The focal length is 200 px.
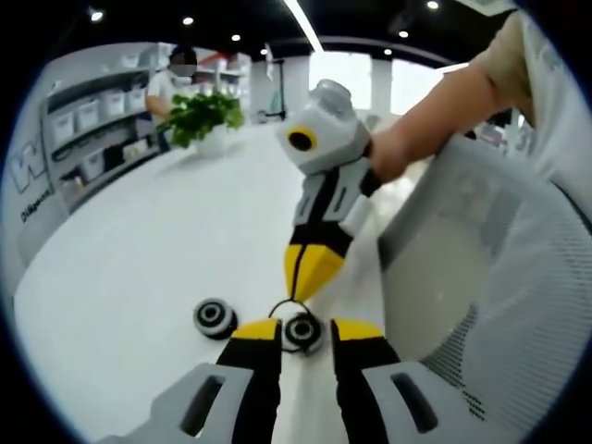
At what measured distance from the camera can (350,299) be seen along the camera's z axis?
0.201 metres

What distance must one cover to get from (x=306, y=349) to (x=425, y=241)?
19.6 cm

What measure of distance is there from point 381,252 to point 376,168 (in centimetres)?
14.9

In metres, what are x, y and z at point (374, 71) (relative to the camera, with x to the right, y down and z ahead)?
(1.883, -4.072, 3.687)

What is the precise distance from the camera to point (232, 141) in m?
0.960

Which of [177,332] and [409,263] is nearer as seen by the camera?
[177,332]

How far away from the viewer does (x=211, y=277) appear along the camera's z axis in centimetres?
22.4

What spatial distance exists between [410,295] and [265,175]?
0.434m

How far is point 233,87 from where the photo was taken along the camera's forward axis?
319.1 centimetres

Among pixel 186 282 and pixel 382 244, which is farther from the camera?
pixel 382 244

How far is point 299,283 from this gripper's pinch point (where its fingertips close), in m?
0.035

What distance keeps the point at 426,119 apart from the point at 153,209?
1.839ft

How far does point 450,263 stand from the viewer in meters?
0.184

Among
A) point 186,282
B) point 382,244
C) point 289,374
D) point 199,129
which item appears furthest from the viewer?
point 199,129

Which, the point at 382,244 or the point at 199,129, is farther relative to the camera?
the point at 199,129

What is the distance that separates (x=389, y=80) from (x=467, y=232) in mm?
5685

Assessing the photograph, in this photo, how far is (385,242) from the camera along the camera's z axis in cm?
27.9

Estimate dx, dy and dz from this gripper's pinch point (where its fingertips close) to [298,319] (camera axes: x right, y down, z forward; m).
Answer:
(-0.007, 0.024, 0.046)

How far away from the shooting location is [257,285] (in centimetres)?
21.9

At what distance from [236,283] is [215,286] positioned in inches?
1.04

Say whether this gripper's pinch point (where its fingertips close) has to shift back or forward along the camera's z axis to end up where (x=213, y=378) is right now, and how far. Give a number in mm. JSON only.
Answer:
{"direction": "back", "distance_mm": 68}

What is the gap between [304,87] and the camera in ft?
13.893

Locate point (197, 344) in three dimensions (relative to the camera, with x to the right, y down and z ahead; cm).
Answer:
(-10.5, 11.8, 15.1)

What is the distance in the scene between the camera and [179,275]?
22.4 cm

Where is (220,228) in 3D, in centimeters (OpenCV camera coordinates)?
(-13.8, 0.1, 31.2)

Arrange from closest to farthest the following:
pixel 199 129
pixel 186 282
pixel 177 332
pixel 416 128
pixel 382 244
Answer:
pixel 177 332, pixel 416 128, pixel 186 282, pixel 382 244, pixel 199 129

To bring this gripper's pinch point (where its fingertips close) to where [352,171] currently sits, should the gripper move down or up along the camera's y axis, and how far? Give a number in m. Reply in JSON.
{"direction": "up", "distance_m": 0.107}
